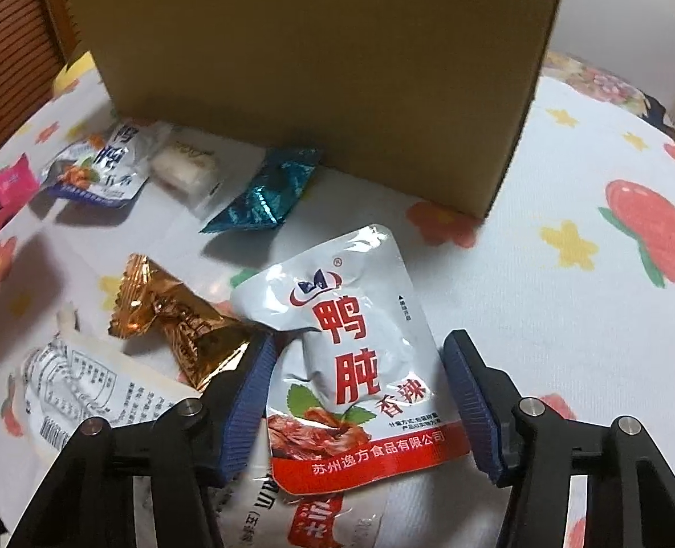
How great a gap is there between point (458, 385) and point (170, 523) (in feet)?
0.280

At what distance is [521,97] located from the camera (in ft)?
0.309

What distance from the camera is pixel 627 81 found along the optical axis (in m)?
1.221

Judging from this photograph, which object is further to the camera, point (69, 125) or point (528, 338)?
point (69, 125)

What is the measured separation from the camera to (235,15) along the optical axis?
0.379ft

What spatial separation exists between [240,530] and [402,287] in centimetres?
10.3

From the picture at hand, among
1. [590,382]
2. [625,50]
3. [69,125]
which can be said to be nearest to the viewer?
[590,382]

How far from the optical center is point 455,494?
0.097 metres

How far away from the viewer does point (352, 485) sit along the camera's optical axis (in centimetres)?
9.4

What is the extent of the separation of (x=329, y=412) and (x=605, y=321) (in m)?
0.124

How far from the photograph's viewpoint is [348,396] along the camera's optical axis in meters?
0.107

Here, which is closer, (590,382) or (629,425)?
(629,425)

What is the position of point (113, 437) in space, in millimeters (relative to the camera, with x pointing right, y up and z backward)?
(-55, -41, -67)

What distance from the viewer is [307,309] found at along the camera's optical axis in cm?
11.8

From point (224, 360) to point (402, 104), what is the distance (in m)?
0.116

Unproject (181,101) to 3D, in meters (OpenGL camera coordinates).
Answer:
(-0.101, 0.106, -0.187)

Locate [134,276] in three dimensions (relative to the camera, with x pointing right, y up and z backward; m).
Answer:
(-0.080, -0.002, -0.122)

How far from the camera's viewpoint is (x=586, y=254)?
0.141 metres

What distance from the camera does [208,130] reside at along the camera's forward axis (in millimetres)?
200

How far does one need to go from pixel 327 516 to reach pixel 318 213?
0.127 m

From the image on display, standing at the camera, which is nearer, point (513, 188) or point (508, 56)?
point (508, 56)

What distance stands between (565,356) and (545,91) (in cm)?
21.9

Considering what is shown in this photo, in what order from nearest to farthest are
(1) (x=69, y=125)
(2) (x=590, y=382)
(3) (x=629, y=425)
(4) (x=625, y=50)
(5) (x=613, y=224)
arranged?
(3) (x=629, y=425) < (2) (x=590, y=382) < (5) (x=613, y=224) < (1) (x=69, y=125) < (4) (x=625, y=50)
